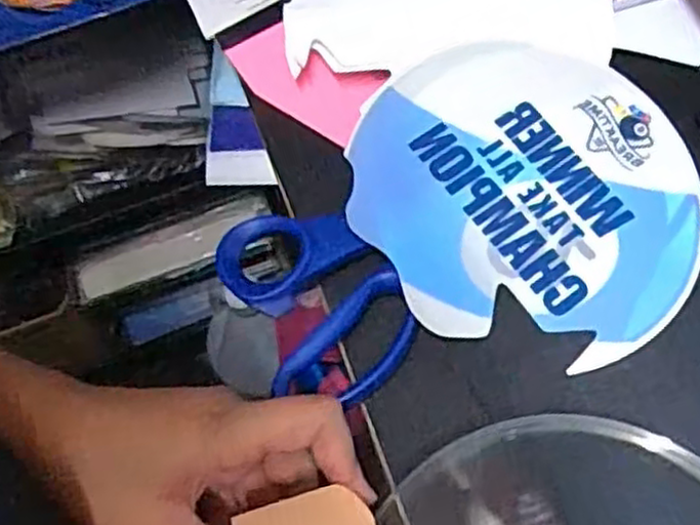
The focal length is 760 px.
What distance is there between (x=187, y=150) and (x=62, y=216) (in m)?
0.162

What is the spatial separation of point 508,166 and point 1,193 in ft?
1.790

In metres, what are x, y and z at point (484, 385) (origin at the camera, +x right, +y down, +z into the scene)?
(0.060, 0.054, 0.340)

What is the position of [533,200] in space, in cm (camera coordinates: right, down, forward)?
(9.1, -3.1, 37.0)

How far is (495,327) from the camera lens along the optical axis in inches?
13.76

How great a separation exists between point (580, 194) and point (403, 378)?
0.127m

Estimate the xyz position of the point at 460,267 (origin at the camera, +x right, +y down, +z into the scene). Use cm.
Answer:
(5.3, 0.2, 35.7)

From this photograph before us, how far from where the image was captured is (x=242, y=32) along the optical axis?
0.443 metres

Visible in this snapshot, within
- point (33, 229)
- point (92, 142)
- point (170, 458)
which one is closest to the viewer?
point (170, 458)

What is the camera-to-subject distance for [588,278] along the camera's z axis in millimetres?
354

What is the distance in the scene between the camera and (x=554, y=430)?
32.2 cm

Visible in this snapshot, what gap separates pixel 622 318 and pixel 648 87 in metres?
0.134

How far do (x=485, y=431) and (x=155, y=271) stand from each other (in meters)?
0.669

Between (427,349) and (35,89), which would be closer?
(427,349)

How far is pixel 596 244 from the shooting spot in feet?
1.185

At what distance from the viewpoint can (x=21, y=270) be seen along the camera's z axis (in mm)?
917

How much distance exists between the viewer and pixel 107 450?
0.290 metres

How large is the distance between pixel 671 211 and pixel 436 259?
0.395ft

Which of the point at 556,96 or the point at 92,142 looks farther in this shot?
the point at 92,142

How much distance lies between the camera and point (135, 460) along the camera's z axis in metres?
0.292

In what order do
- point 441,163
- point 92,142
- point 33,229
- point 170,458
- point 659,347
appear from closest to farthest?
point 170,458 < point 659,347 < point 441,163 < point 92,142 < point 33,229

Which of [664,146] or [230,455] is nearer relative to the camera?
[230,455]

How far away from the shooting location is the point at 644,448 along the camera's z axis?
0.315 meters
